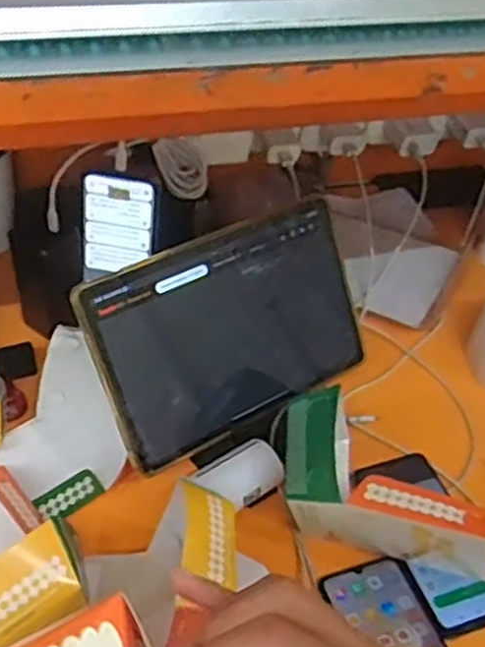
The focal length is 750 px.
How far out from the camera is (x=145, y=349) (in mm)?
624

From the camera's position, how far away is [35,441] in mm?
700

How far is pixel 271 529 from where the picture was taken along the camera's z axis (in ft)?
2.159

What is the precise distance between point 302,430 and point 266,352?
0.105 meters

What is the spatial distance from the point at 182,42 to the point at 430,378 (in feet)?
1.631

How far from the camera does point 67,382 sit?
2.364 ft

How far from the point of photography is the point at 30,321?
2.638ft

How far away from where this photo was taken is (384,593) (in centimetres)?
61.8

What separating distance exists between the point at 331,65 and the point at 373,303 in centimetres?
46.2

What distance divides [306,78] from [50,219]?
0.377m

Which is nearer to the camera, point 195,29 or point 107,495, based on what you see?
point 195,29

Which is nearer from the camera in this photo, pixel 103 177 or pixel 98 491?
pixel 98 491

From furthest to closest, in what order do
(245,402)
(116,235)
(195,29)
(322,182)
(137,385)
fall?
(322,182) > (116,235) > (245,402) > (137,385) > (195,29)

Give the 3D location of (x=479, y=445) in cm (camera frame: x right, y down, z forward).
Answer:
(23.4, 12.2, 74.8)

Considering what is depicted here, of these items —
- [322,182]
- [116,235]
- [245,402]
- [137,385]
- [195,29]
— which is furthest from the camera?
[322,182]

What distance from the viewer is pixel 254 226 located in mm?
662

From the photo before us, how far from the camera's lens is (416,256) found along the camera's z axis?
0.887 metres

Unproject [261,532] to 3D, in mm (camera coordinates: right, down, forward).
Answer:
(17, 186, 658)

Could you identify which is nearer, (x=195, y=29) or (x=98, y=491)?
(x=195, y=29)

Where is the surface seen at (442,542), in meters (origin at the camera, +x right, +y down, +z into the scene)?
(0.148, 0.162, 0.554)

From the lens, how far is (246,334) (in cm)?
68.1

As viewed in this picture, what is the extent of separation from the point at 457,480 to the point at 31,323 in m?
0.467

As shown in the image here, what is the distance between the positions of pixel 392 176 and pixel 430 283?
0.206m
